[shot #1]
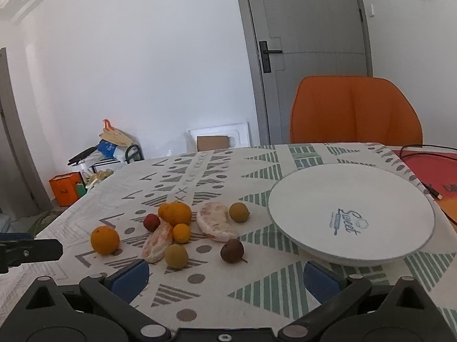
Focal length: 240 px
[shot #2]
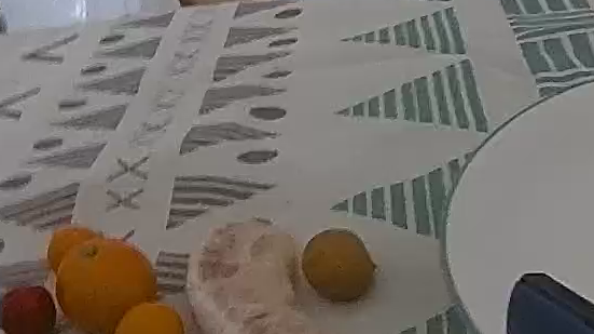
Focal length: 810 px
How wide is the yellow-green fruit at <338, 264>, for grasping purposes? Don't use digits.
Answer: three centimetres
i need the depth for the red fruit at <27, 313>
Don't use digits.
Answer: thirty centimetres
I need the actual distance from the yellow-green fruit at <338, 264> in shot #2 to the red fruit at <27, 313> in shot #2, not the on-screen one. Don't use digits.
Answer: twelve centimetres
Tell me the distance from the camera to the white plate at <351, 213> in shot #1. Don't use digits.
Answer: twenty-nine centimetres
